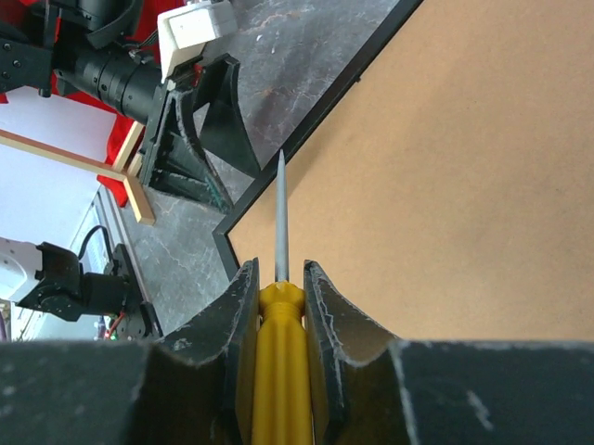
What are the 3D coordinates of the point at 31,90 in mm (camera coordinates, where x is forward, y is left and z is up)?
(666, 452, 225)

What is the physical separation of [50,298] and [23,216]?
1.244ft

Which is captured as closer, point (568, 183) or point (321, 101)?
point (568, 183)

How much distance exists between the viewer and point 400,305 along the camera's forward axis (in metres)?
0.287

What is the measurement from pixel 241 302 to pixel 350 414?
5.1 cm

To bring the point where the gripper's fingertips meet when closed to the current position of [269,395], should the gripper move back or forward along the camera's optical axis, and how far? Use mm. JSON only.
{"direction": "back", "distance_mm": 52}

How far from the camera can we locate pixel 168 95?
31.5 cm

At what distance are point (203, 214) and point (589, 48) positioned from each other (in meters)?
0.422

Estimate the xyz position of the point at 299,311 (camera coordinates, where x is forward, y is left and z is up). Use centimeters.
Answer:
(12.8, -0.1, -2.9)

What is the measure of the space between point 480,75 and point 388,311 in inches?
7.08

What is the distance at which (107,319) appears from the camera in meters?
0.620

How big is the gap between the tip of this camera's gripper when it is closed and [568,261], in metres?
0.171

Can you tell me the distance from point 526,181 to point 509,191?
11 millimetres

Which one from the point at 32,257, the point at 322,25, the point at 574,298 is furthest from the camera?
the point at 32,257

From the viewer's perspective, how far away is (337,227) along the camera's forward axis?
344 millimetres

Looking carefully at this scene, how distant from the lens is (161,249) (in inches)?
23.14

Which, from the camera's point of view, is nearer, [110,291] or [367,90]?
[367,90]

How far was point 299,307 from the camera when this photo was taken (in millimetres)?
129

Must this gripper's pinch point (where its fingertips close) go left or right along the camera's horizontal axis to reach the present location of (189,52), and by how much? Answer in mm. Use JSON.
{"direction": "left", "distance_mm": 83}

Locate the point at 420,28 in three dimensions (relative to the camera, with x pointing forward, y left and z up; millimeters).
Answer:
(331, -102, 160)

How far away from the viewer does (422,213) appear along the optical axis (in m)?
0.291

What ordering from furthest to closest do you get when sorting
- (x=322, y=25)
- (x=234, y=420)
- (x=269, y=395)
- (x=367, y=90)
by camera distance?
(x=322, y=25) > (x=367, y=90) > (x=269, y=395) > (x=234, y=420)

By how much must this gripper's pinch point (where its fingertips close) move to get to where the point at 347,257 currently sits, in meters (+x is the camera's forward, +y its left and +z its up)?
(0.181, -0.046, -0.011)

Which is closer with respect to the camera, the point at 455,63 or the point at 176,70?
the point at 455,63

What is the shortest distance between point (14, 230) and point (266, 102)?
643 millimetres

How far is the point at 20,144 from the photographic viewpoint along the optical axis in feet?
1.900

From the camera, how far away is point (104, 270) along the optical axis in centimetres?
67.8
